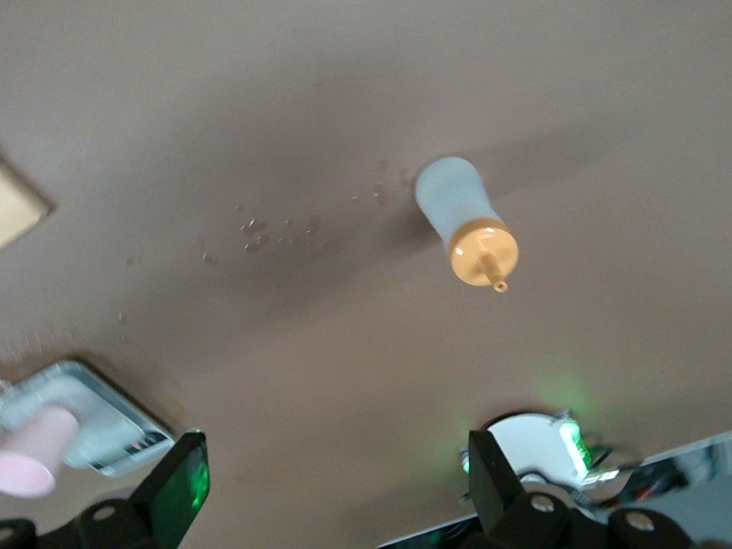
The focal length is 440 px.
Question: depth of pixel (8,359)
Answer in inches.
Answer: Approximately 22.9 inches.

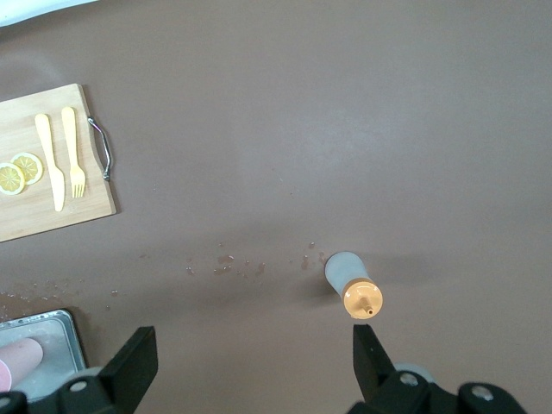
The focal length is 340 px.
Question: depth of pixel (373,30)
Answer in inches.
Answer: Approximately 22.5 inches.

